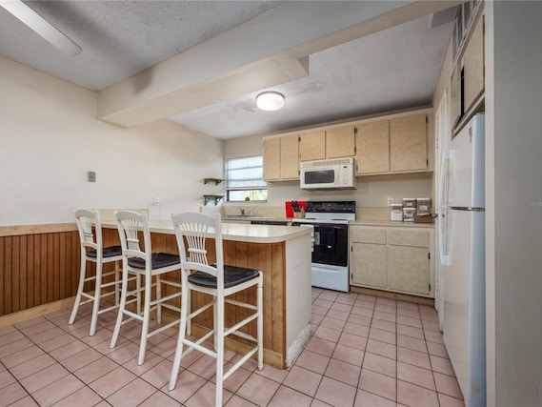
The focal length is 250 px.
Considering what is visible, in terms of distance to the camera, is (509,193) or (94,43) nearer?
(509,193)

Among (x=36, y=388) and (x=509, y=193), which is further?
(x=36, y=388)

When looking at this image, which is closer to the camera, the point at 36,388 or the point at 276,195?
the point at 36,388

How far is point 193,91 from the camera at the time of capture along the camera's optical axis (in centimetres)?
229

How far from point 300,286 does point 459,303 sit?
0.99 m

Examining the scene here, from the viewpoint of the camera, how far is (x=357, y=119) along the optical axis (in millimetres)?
3858

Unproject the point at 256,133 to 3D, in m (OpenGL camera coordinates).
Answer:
(-0.29, 1.33, -4.70)

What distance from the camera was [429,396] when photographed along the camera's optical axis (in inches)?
59.9

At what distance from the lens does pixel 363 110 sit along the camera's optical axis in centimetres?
364

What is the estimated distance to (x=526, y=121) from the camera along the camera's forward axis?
3.63ft

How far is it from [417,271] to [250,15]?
3.07 metres

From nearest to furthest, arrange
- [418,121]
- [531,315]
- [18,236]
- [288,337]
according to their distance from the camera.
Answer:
[531,315]
[288,337]
[18,236]
[418,121]

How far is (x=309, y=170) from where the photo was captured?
3774 millimetres

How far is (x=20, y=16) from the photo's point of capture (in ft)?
4.50

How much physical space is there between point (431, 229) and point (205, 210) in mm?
3500

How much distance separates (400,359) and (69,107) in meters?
3.98

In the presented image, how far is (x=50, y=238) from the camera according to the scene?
8.20 feet

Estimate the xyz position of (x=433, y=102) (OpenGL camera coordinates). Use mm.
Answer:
(1983, 1237, -3133)

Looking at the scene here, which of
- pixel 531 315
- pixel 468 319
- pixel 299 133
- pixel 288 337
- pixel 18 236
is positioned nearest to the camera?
pixel 531 315

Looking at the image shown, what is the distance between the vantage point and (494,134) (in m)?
1.14

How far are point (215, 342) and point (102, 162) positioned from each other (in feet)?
8.30

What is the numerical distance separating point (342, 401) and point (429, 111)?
3235 mm

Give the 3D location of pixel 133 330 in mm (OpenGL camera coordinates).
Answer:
(-1248, -1148, -2164)
